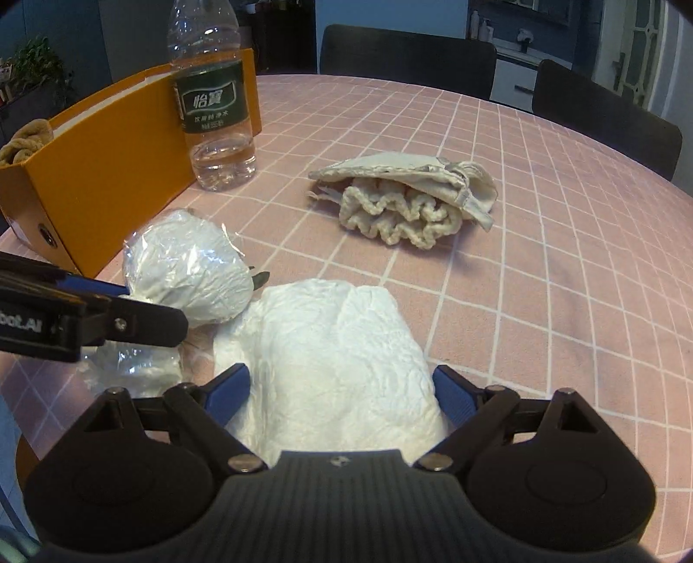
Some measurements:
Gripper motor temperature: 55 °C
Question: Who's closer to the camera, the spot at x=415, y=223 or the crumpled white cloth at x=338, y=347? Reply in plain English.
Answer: Should be the crumpled white cloth at x=338, y=347.

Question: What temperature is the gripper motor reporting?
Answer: 55 °C

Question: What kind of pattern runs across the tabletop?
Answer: It has a grid of pale lines on a pinkish background.

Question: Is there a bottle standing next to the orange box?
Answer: Yes, there is.

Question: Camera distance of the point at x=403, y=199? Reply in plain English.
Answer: The point at x=403, y=199 sits about 211 mm away.

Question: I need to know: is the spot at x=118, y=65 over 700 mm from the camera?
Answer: yes

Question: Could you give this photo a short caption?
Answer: A robot gripper holds a crumpled white item over a table with a pink checked top.

